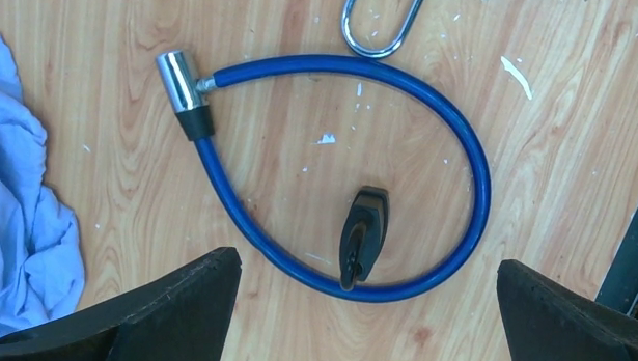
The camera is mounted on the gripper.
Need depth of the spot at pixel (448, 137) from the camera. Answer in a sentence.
The camera is separated from the spot at pixel (448, 137) by 30.9 cm.
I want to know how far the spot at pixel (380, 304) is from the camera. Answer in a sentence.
The spot at pixel (380, 304) appears at a camera distance of 35.0 cm.
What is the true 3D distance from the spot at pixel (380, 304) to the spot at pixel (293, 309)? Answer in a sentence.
The distance separating the spot at pixel (380, 304) and the spot at pixel (293, 309) is roughly 7.2 cm.
